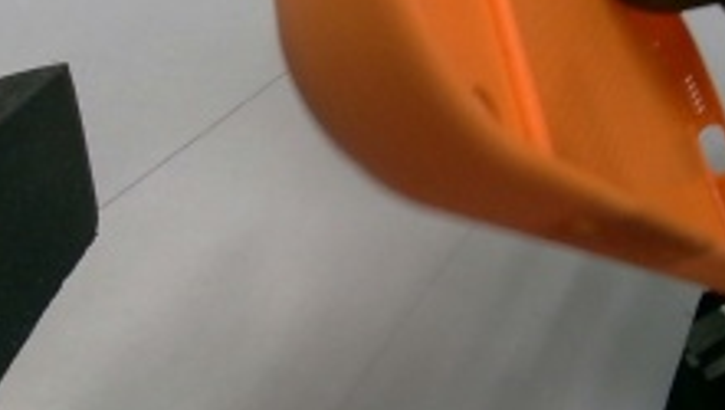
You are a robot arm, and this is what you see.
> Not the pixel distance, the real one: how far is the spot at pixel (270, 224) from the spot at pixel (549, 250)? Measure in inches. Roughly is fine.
About 5 in
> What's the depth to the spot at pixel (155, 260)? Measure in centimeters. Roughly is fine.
About 21 cm
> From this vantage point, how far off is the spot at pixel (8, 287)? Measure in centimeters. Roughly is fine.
About 8 cm
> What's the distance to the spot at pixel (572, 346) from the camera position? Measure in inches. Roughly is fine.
About 11 in
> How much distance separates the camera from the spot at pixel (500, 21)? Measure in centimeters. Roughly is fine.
About 10 cm
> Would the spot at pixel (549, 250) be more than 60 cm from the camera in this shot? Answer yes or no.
No
